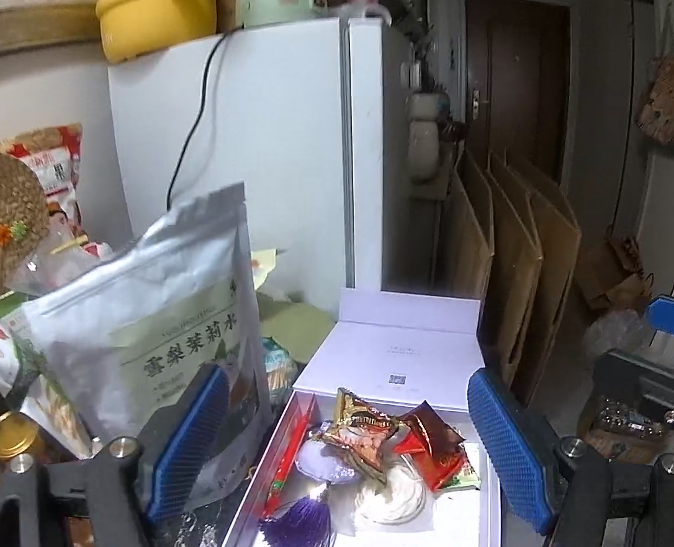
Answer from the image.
The depth of the point at 96,377 is 22 centimeters.
Measured from the camera, the closer of the white fridge at pixel 260,159 and the red pen at pixel 288,459 is the red pen.
The estimated depth of the lilac pouch at pixel 322,469 from the camera is 31 centimeters.
Measured point to point, the purple tassel at pixel 300,524 and the red pen at pixel 288,459 are 6 centimeters apart.
The point at 603,112 lies at roughly 207 centimeters from the camera.
From where the picture was taken, the purple tassel at pixel 300,524 is about 29 centimeters away.
